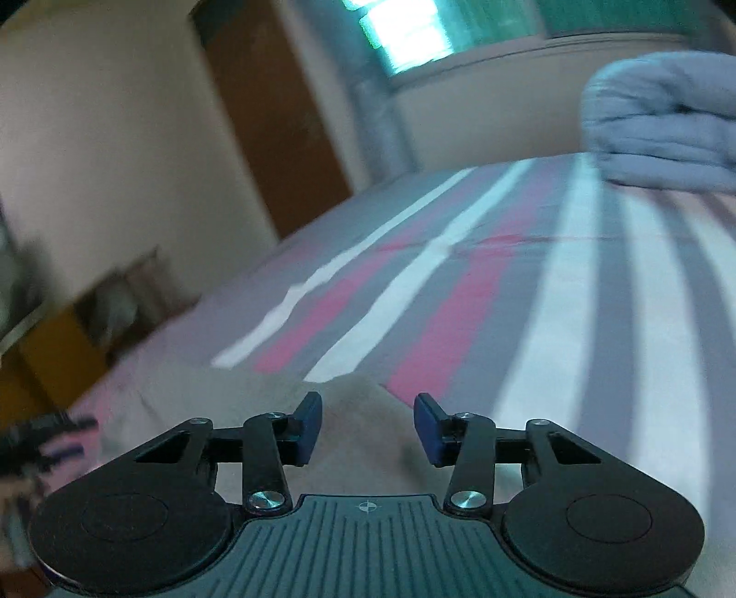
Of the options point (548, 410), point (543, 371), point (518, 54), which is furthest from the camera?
point (518, 54)

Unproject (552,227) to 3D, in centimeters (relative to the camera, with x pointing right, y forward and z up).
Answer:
(25.6, 41.3, 12.6)

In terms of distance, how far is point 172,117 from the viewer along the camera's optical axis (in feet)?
5.69

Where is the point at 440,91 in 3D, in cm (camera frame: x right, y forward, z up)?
(33.9, 130.3, 104.4)

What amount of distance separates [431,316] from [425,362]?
7.0 centimetres

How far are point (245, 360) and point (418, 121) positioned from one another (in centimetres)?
149.0

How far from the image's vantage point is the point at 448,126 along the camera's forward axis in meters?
1.38

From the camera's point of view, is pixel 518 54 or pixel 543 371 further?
pixel 518 54

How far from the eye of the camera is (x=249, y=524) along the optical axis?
0.161 feet

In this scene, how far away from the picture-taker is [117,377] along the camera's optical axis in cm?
51.8

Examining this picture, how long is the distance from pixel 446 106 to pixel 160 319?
6.463ft

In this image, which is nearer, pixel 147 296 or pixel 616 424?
pixel 616 424

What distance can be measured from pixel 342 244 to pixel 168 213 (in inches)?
70.53

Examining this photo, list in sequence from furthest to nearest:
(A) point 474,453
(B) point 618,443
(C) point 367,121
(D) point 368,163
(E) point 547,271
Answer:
(D) point 368,163 > (C) point 367,121 > (E) point 547,271 > (B) point 618,443 > (A) point 474,453

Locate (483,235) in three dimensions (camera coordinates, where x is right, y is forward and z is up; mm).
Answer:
(168, 468, 120)

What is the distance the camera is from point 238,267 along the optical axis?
7.528 feet

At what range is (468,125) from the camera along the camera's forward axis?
132.7 cm

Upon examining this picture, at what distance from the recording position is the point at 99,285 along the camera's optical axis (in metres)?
1.48

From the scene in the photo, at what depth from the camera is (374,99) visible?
1375 mm

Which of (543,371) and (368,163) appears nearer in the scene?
(543,371)

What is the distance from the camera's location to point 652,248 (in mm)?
285

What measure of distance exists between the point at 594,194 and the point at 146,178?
2.27 m

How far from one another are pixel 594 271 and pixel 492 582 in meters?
0.35
